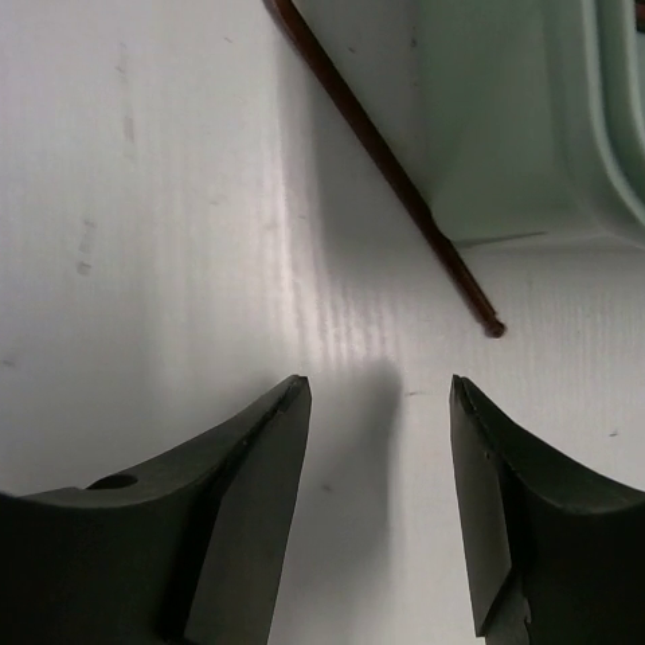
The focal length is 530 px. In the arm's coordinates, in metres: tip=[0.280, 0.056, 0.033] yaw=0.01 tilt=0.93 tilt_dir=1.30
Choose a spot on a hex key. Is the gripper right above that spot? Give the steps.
Hex key: at (386, 164)
Where the gripper would land: (353, 380)
Gap right in the image ≈ 0.011 m
Gap up in the image ≈ 0.071 m
Image right, in the arm's axes = (cos(yaw), sin(yaw)) = (cos(0.01), sin(0.01)) = (1.000, 0.010)
Image up, in the arm's axes = (-sin(yaw), cos(yaw)) = (-0.010, 1.000)
Move = gap right * image right + gap up * image up = 0.011 * (1.000, 0.010) + 0.071 * (-0.010, 1.000) = (0.010, 0.071) m
Goal = tip + move = (0.280, 0.056) + (0.010, 0.071) = (0.290, 0.127) m
Distance to move = sqrt(0.010^2 + 0.071^2) = 0.072 m
Lined up (within 0.02 m)? 0.072 >= 0.02, so no
